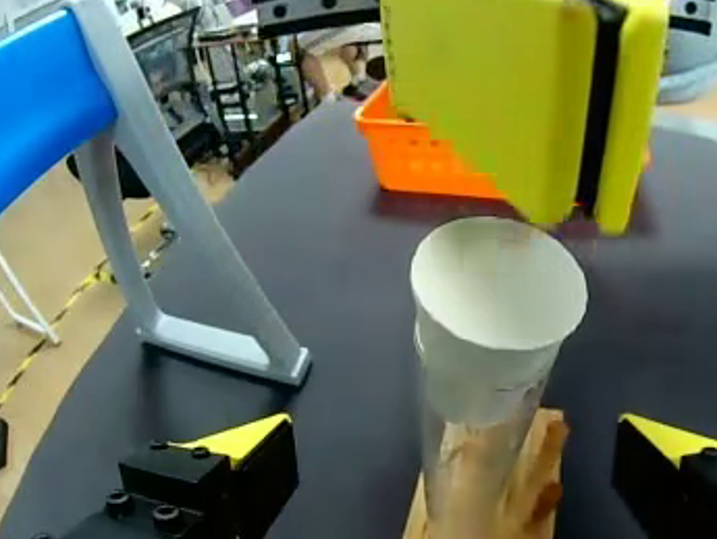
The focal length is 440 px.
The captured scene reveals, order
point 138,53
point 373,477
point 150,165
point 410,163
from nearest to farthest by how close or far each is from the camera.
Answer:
point 150,165 → point 373,477 → point 410,163 → point 138,53

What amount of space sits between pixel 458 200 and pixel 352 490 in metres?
0.304

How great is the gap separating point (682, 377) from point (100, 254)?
230.1 centimetres

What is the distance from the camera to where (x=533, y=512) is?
19.3cm

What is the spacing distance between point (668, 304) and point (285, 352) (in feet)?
0.992

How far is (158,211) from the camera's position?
215.0cm

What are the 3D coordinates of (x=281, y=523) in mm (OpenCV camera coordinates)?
(-53, 150, 232)

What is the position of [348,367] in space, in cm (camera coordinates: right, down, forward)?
(-0.9, 7.0, 31.1)

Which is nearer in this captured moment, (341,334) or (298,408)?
(298,408)

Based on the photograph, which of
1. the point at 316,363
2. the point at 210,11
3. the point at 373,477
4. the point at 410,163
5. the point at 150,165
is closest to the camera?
the point at 150,165

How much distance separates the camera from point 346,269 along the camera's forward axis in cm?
39.0

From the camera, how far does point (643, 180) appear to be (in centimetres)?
43.2

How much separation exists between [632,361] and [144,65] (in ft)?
4.707

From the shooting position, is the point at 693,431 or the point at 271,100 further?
the point at 271,100

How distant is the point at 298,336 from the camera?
341 millimetres

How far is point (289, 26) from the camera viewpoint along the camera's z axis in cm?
11.6

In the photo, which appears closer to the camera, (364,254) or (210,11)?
(364,254)

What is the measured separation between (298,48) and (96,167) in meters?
2.347

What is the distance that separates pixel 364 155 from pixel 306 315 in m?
0.263

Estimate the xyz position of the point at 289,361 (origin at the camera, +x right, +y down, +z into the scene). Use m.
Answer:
(-0.049, 0.063, 0.299)

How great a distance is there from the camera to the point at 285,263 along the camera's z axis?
16.09 inches

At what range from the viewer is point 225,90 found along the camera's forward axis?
2.104m

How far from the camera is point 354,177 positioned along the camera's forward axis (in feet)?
1.658
